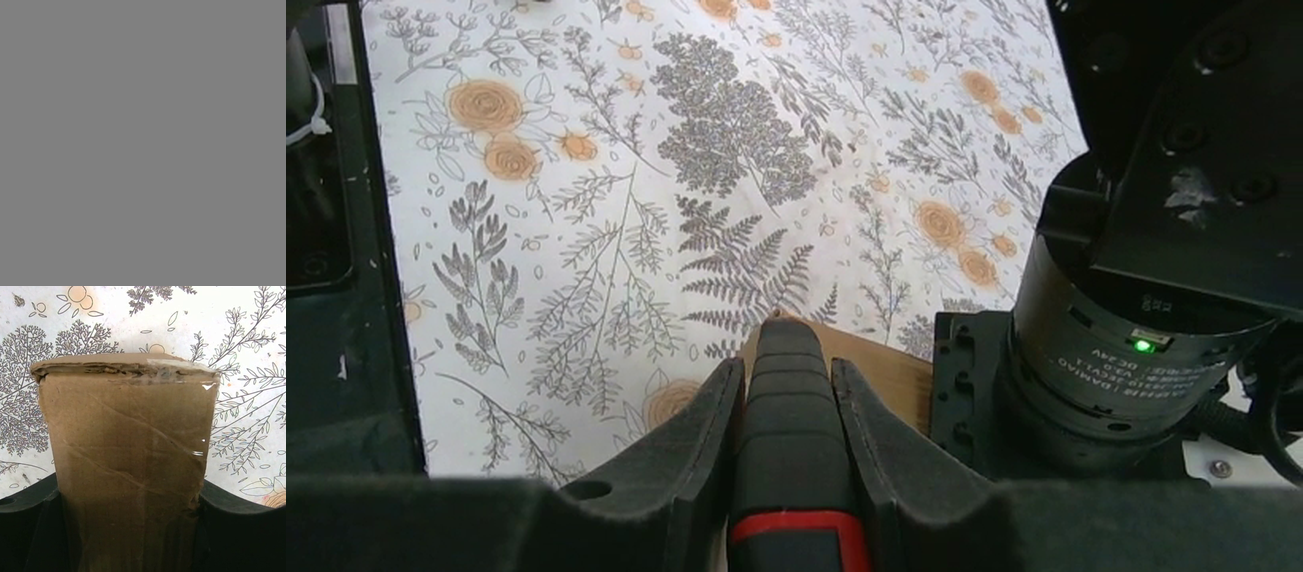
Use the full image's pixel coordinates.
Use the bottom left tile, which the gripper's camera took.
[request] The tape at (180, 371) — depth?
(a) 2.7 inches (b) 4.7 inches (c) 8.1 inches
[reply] (a) 2.7 inches
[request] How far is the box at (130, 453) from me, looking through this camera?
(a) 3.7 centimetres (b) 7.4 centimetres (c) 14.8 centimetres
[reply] (b) 7.4 centimetres
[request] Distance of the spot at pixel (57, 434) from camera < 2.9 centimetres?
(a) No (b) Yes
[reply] (a) No
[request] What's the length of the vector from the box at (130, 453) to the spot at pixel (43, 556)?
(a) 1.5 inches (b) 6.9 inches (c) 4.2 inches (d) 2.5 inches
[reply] (a) 1.5 inches
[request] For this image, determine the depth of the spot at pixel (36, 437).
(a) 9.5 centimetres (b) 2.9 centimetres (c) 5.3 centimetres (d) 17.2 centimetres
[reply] (d) 17.2 centimetres
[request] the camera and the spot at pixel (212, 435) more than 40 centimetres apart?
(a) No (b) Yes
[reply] (a) No
